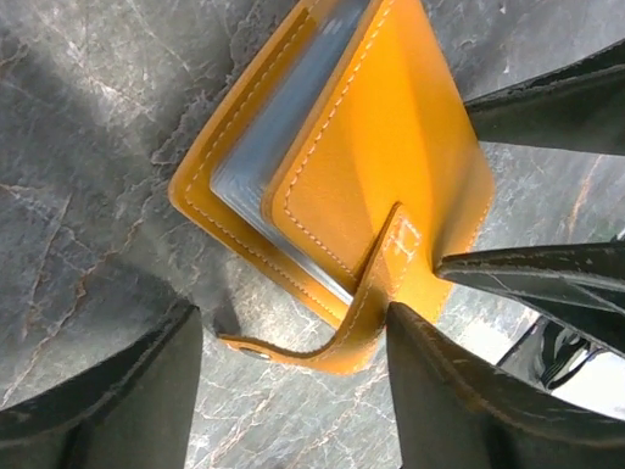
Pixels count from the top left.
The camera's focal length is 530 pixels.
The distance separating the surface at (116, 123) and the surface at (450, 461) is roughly 3.7 inches.
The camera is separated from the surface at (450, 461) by 3.4 inches.
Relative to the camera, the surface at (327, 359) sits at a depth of 5.5 inches.
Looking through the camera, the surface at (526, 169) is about 9.6 inches away.
